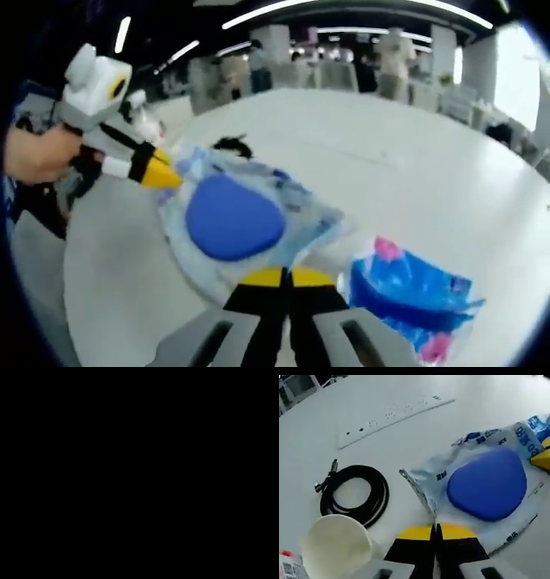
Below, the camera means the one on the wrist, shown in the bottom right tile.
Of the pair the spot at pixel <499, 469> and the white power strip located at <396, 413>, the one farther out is the white power strip located at <396, 413>.
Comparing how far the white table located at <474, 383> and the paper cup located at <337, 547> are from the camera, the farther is the white table.
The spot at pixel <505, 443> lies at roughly 16.9 cm from the camera.
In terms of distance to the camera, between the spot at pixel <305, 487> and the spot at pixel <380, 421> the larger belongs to the spot at pixel <380, 421>.
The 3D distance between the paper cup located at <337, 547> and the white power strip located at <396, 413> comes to 29.4 cm.
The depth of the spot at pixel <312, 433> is 34.0 cm.
